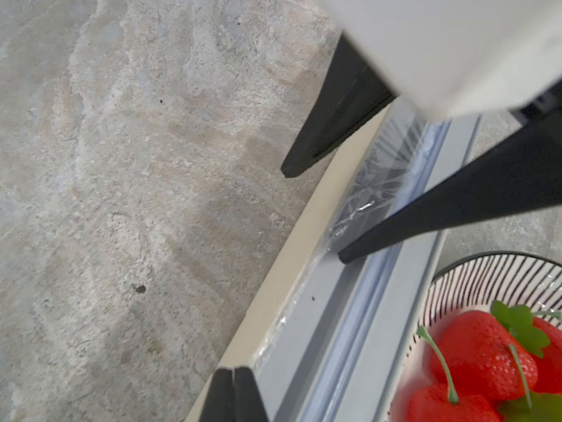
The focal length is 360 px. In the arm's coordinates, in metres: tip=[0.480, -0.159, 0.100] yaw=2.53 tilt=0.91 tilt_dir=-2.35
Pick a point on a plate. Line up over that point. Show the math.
Plate: at (512, 277)
Where the gripper would land: (197, 367)
Gap right in the picture ≈ 0.170 m
Gap up in the picture ≈ 0.040 m
Picture right, in the arm's axes = (cos(yaw), sin(yaw)) = (cos(2.53), sin(2.53)) = (-0.819, 0.574)
Picture up, in the arm's axes = (-sin(yaw), cos(yaw)) = (-0.574, -0.819)
Move = gap right · picture right + gap up · picture up = 0.170 · (-0.819, 0.574) + 0.040 · (-0.574, -0.819) = (-0.162, 0.065) m
Target = tip + move = (0.480, -0.159) + (-0.162, 0.065) = (0.318, -0.094) m
Distance to move = √((-0.162)² + 0.065²) = 0.175 m
Already lined up (within 0.02 m)? 0.175 ≥ 0.02, so no
